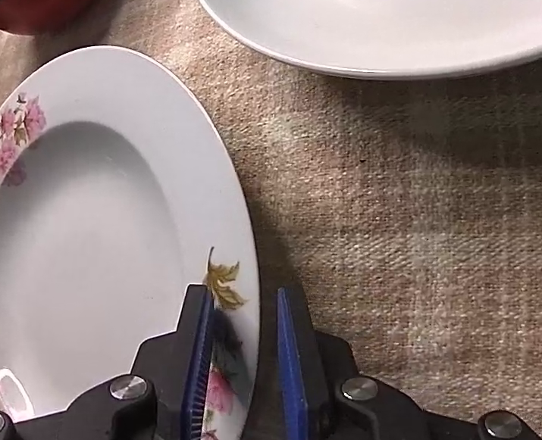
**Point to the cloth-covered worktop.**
507,257

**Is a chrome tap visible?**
no

